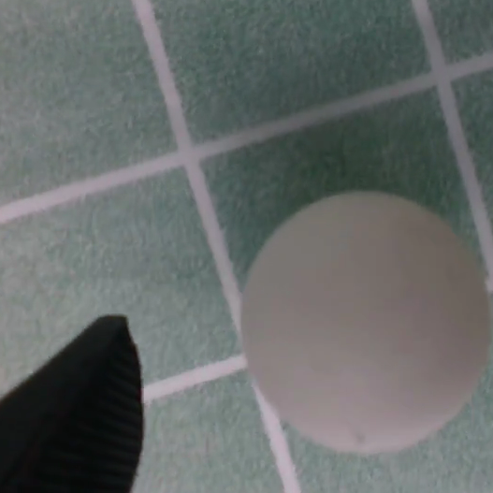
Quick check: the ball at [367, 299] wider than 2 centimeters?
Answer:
yep
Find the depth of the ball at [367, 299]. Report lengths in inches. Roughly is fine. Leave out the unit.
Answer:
5
